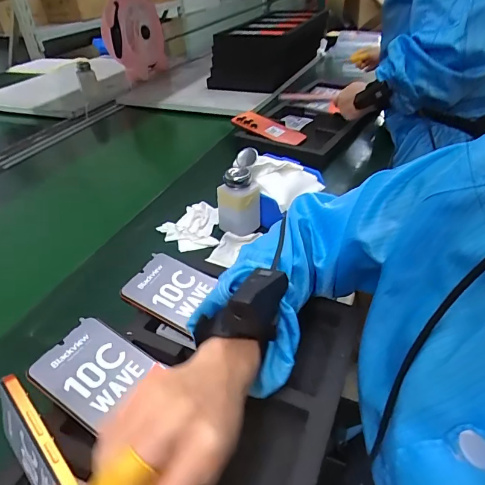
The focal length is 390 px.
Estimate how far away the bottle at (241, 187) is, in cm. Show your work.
Edge pixels: (242, 150), (247, 235)
Physical span parallel to the image plane ≈ 13.3 cm
Span in pixels = sqrt((247 - 242)^2 + (235 - 150)^2) = 85 px
Distance from the camera = focal length * physical span / span in pixels = 390 * 13.3 / 85 = 61.0 cm
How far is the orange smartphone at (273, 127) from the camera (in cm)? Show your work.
Edge pixels: (235, 116), (301, 143)
Physical span parallel to the image plane ≈ 16.7 cm
Span in pixels = sqrt((301 - 235)^2 + (143 - 116)^2) = 71 px
Distance from the camera = focal length * physical span / span in pixels = 390 * 16.7 / 71 = 91.7 cm
